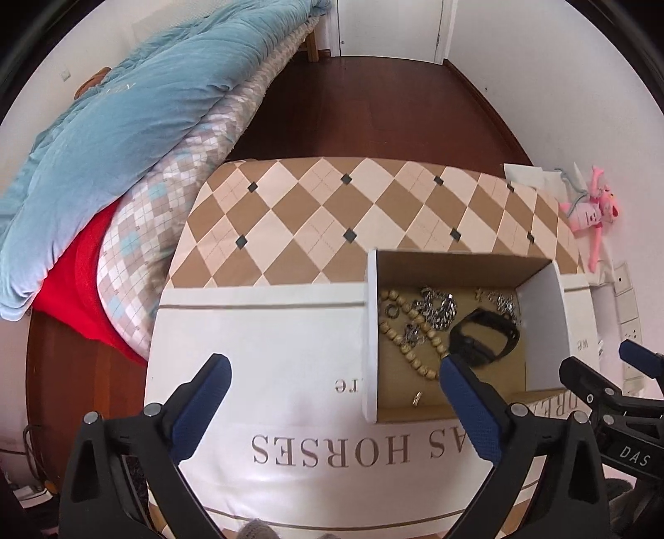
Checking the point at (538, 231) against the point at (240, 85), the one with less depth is the point at (538, 231).
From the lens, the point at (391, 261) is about 19.2 cm away.
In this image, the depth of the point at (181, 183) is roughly 32.3 cm.
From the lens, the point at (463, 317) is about 22.5 cm away.
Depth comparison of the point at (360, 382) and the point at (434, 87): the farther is the point at (434, 87).
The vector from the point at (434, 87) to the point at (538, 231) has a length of 158.9 cm.
